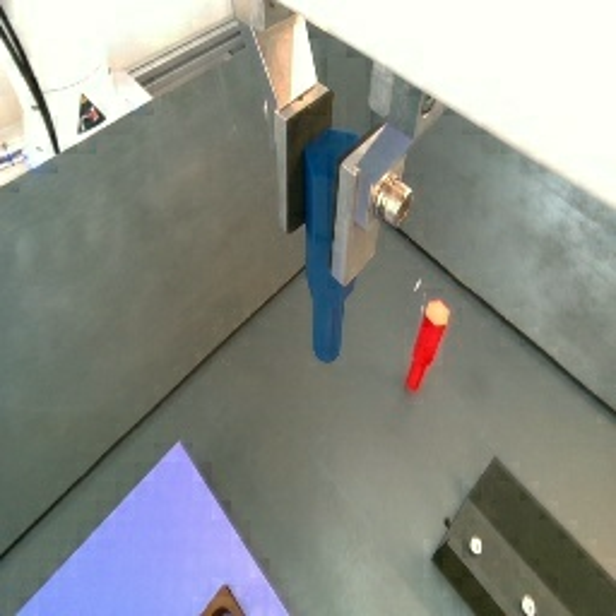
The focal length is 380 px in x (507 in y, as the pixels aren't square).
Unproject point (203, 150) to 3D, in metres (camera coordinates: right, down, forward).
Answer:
(-0.108, -0.134, 0.418)

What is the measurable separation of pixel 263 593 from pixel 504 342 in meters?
0.346

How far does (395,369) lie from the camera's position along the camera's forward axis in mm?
433

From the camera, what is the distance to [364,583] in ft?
1.090

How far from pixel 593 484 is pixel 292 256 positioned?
0.371 m

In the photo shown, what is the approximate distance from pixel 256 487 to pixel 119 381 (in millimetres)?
161

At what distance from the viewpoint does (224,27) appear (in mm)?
889

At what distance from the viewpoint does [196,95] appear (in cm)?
41.2

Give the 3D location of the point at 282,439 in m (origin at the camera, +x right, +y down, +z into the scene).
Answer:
(-0.019, 0.100, 0.393)

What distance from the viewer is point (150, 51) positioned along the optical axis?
0.814 meters

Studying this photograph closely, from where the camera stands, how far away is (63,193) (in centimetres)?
34.9

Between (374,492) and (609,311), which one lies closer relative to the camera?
(374,492)

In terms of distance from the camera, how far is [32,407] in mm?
342

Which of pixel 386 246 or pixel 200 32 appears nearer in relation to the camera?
pixel 386 246

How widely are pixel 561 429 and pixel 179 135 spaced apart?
1.554ft

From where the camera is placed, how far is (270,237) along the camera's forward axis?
46.8 cm

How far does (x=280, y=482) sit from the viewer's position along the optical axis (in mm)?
373

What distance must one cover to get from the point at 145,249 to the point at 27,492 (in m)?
0.201

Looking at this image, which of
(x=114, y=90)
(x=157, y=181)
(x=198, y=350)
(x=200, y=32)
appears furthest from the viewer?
(x=200, y=32)

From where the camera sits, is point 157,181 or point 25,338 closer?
point 25,338

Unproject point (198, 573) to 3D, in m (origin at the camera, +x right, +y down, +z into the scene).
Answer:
(-0.079, 0.152, 0.287)

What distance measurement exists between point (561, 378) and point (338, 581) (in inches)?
12.10

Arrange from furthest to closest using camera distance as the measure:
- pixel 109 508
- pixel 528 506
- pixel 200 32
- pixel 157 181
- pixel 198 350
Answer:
1. pixel 200 32
2. pixel 198 350
3. pixel 157 181
4. pixel 109 508
5. pixel 528 506
